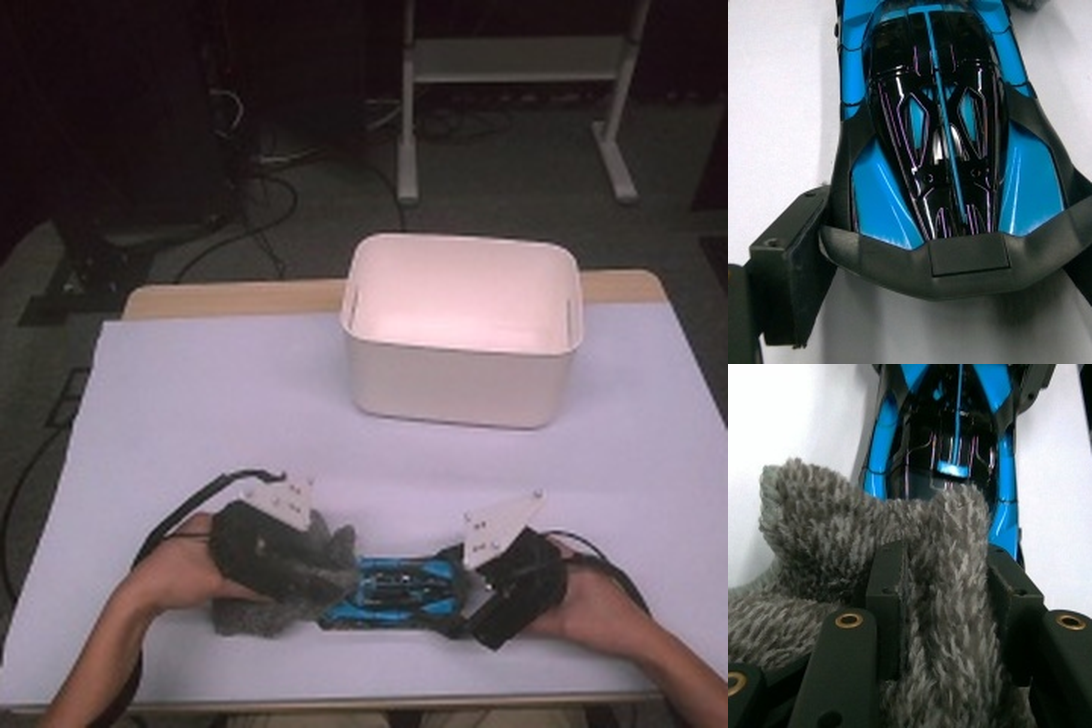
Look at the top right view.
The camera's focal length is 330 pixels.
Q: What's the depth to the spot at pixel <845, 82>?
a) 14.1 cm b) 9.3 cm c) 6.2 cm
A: b)
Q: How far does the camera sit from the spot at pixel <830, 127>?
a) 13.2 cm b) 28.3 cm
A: a)
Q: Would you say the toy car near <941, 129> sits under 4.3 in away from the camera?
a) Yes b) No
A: a)
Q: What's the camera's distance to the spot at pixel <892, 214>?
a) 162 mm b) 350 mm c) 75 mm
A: c)
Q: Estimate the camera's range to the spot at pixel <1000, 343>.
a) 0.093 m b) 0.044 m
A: a)
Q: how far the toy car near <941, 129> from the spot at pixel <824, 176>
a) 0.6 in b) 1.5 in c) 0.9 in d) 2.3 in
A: d)
